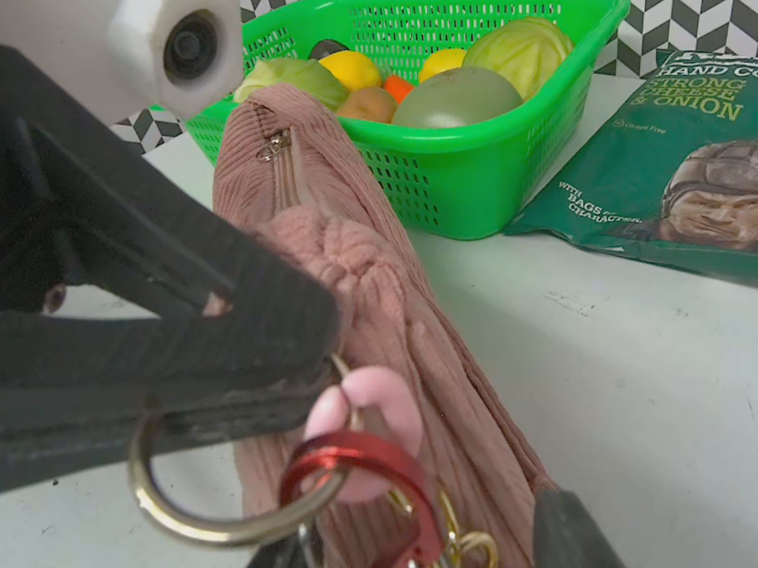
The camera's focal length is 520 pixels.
- How far do I shift left or right to line up with the pink ribbed bag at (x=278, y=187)?
(A) 4 cm right (B) 4 cm left
- (B)
- Am I, at my fingertips, closer than 4 cm to the red clasp?
(A) Yes (B) No
- (A)
- Work out how far the pink ribbed bag is from the camera's viewpoint.
(A) 9 cm (B) 18 cm (C) 12 cm
- (B)
- Up or down, in the image from the gripper's camera, to point the fingers at the pink ribbed bag?
(A) up (B) down
- (A)
- Along the approach vector, what's the offset from the TCP to the dark green crisp packet?
(A) 34 cm (B) 22 cm
- (B)
- Determine the left-right offset of the dark green crisp packet from the fingertips.
(A) 20 cm right (B) 20 cm left
- (A)
